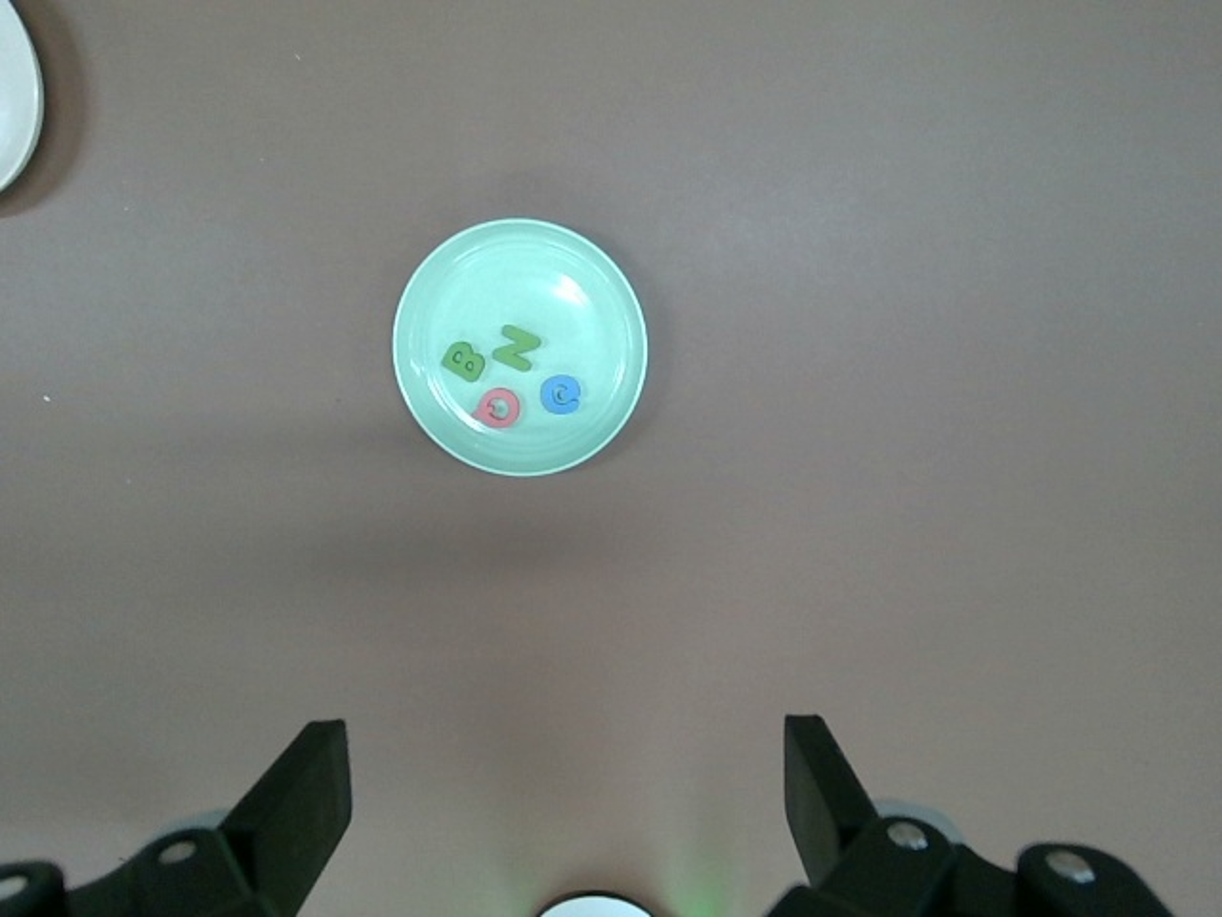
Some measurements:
I'm wondering whether the mint green plate is less wide than 40 cm.
yes
What distance is the mint green plate from the camera at? Roughly is fine.
approximately 59 cm
